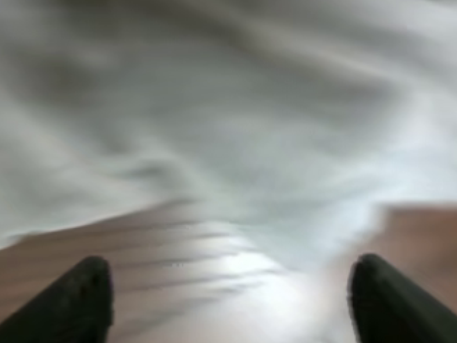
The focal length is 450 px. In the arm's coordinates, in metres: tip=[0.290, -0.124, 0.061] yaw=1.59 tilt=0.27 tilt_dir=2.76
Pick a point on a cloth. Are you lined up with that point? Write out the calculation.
Cloth: pixel (304, 47)
Where the gripper would land: (209, 171)
Gap right in the image ≈ 0.033 m
Gap up in the image ≈ 0.044 m
Image right, in the arm's axes = (cos(yaw), sin(yaw)) = (cos(1.59), sin(1.59)) = (-0.019, 1.000)
Image up, in the arm's axes = (-sin(yaw), cos(yaw)) = (-1.000, -0.019)
Move = gap right · image right + gap up · image up = 0.033 · (-0.019, 1.000) + 0.044 · (-1.000, -0.019) = (-0.045, 0.032) m
Target = tip + move = (0.290, -0.124) + (-0.045, 0.032) = (0.245, -0.092) m
Distance to move = √((-0.045)² + 0.032²) = 0.055 m
Lined up (within 0.02 m)? 0.055 ≥ 0.02, so no
